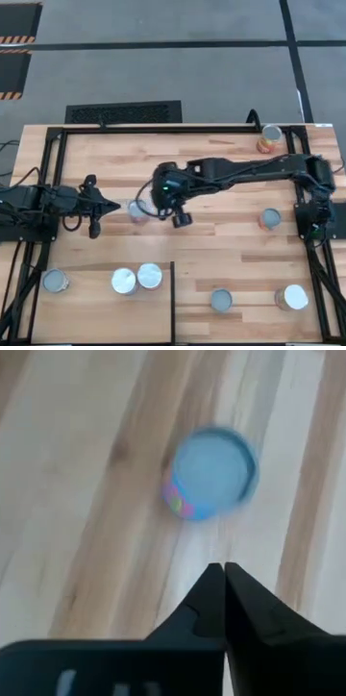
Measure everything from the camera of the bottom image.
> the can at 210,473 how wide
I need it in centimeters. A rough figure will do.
6 cm.
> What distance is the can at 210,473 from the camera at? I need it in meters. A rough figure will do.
0.23 m.
